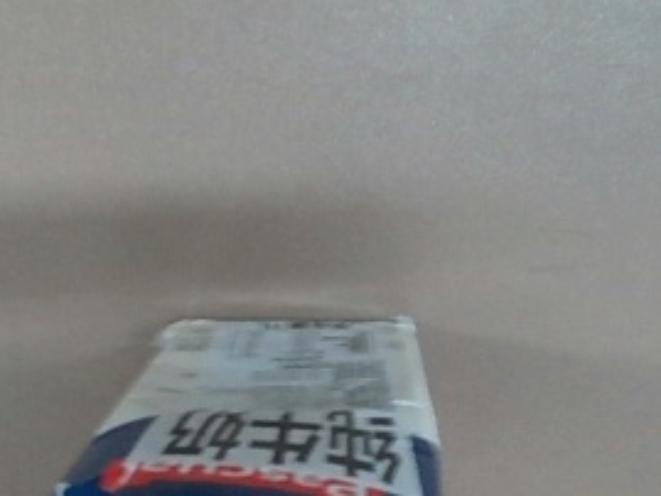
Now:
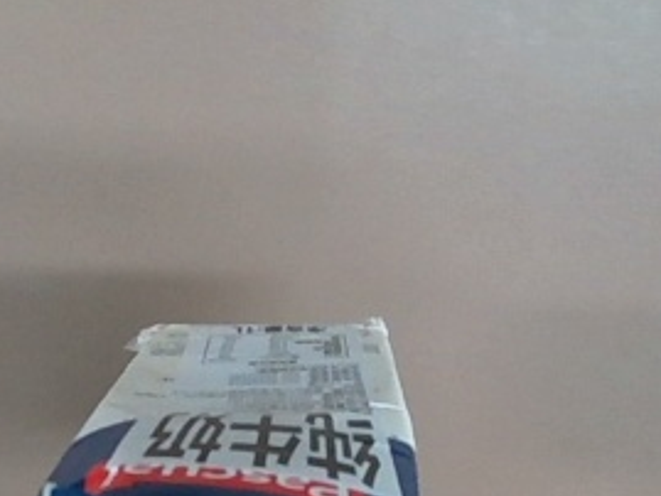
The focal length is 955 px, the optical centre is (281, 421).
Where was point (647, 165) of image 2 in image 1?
[248, 92]
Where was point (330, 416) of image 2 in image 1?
moved
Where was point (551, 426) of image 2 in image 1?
out of view
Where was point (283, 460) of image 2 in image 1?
moved
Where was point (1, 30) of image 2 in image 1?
out of view
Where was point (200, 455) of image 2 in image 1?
moved
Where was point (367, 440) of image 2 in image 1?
moved
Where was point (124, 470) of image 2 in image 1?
moved
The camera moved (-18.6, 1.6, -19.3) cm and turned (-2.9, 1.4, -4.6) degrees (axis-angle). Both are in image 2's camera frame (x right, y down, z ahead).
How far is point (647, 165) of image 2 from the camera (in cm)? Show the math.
Same point in image 1: (248, 92)
Lens distortion: small
Without the rotation = (248, 92) rotated by (2.9, -1.4, 4.6) degrees = (253, 34)
Disparity in x = 253 - 647 = -394 px
Pixels from centre = 253 - 281 = -28 px
Depth = (focal length · move right - pixels from centre · move ahead) / disparity = (955 · (-18.6) - (-28) · (-19.3)) / (-394) = (-17763 - 540.4) / (-394) = -18303.4 / (-394) = 46.5 cm
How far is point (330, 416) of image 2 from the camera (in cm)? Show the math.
Same point in image 1: it moved, so can't triangulate
Depth ≈ 18.8 cm
